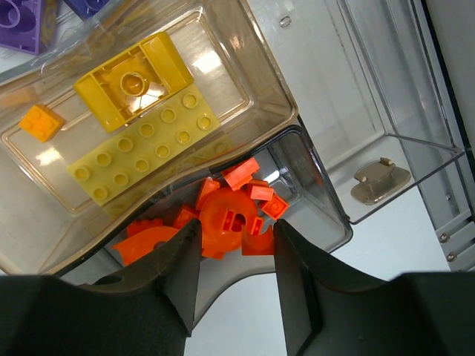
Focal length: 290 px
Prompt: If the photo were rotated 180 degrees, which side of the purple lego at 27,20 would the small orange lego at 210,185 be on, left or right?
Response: left

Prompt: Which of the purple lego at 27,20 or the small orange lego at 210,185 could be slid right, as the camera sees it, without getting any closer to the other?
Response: the small orange lego

